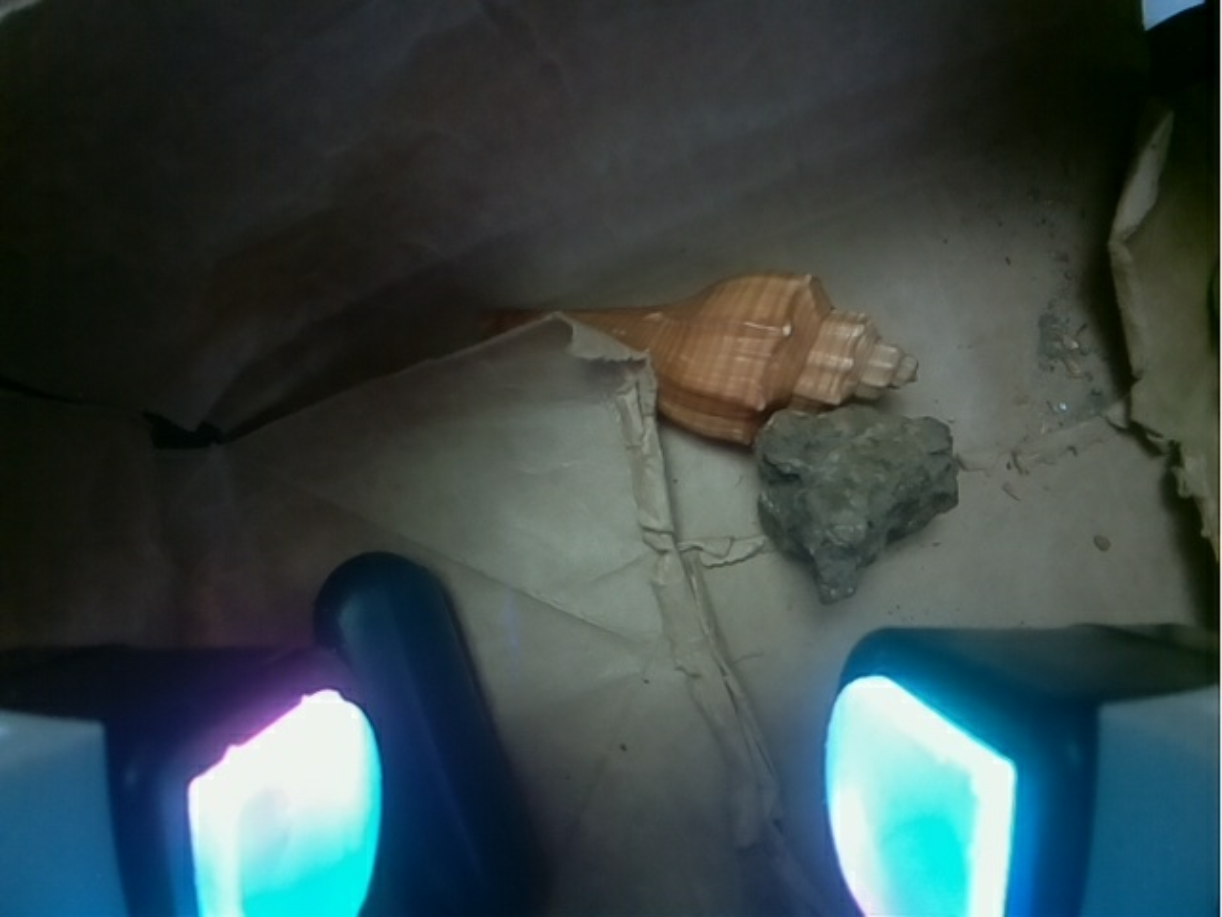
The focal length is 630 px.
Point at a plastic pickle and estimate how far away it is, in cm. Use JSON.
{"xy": [422, 696], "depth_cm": 11.7}
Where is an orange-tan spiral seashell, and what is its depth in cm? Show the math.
Position in the image: (764, 354)
Opposite edges: (730, 279), (760, 425)
Size in the image = √((760 - 730)² + (425 - 279)²) = 149 px
Physical size ≈ 2.7 cm
Distance from the camera = focal length · physical size / size in the image = 630 · 2.7 / 149 = 11.4 cm
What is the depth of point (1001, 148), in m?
0.134
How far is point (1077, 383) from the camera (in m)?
0.129
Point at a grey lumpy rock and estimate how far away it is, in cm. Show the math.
Position in the image: (856, 490)
Opposite edges: (772, 540), (915, 417)
Size in the image = √((915 - 772)² + (540 - 417)²) = 189 px
Physical size ≈ 3.4 cm
Distance from the camera = focal length · physical size / size in the image = 630 · 3.4 / 189 = 11.3 cm
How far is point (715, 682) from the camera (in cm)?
12.4
